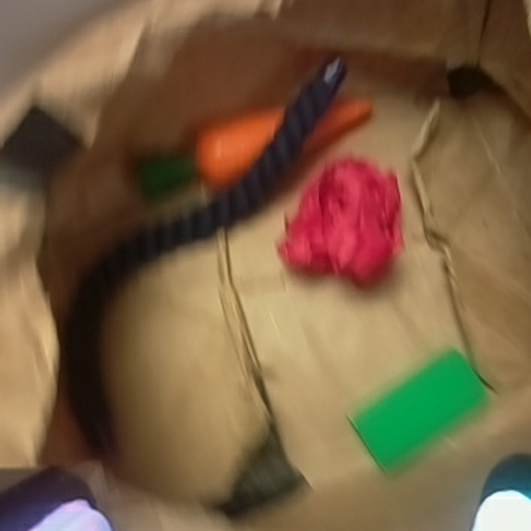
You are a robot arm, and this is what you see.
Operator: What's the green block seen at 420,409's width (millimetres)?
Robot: 30 millimetres
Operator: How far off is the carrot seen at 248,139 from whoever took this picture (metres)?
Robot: 0.246 metres
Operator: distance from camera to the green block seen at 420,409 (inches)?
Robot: 9.1 inches
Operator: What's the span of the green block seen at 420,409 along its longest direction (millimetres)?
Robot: 62 millimetres
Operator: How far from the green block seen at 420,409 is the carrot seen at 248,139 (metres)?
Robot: 0.156 metres
